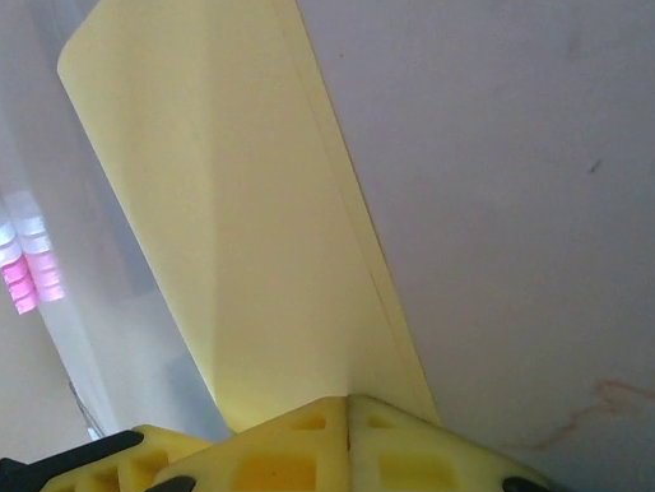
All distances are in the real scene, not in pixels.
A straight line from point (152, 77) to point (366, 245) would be 6.5 cm long.
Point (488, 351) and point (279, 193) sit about 4.2 cm from each other.
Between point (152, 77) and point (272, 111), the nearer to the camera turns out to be point (272, 111).
